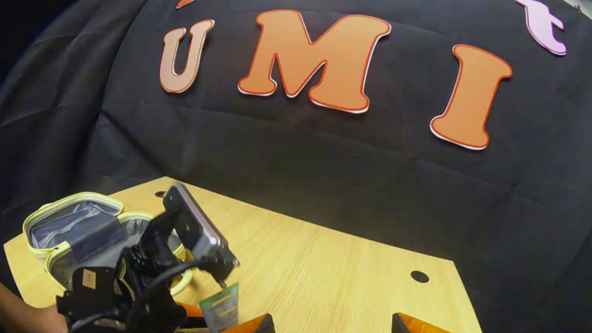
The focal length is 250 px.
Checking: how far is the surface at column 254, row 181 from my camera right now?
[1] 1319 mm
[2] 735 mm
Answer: [2]
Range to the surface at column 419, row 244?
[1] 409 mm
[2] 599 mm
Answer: [2]
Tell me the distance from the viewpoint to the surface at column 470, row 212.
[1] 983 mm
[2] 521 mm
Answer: [2]
